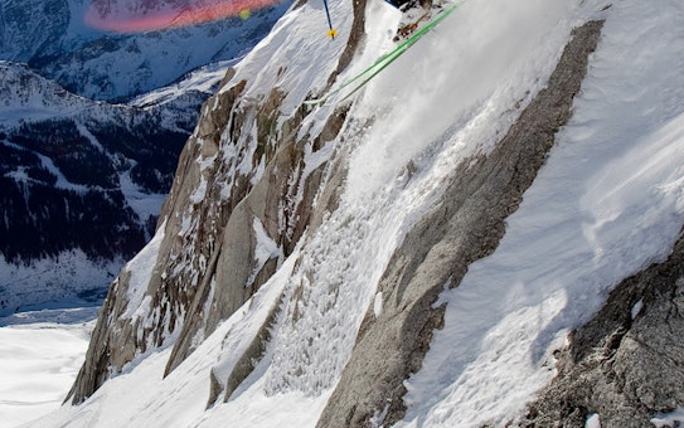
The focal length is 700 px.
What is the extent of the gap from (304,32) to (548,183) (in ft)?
80.5

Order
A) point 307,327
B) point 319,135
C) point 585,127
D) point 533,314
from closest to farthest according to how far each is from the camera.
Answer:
1. point 533,314
2. point 585,127
3. point 307,327
4. point 319,135

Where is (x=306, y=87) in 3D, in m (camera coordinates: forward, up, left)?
(27.65, 5.12, 1.46)

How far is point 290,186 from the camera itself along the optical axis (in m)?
22.5

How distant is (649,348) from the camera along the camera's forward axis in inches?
234

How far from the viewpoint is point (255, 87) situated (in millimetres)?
32612

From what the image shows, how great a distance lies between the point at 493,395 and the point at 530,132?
414cm

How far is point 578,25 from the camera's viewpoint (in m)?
10.7

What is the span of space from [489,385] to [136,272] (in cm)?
3813

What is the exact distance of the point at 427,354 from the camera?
332 inches

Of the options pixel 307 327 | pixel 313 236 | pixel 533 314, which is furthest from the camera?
pixel 313 236

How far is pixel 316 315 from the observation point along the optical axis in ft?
45.4

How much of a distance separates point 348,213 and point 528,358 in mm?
8062

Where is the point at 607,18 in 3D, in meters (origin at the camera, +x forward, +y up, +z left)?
(10.16, 2.86, -3.83)

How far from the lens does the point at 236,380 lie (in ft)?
53.2

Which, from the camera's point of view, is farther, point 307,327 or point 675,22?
point 307,327

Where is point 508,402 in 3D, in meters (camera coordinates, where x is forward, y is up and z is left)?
(6.87, -1.75, -1.55)

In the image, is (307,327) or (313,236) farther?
(313,236)

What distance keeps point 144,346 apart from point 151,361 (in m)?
4.55

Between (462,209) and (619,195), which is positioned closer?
(619,195)

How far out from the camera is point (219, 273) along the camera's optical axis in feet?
87.4

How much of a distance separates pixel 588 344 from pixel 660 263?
979 mm

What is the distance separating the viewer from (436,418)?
765 cm
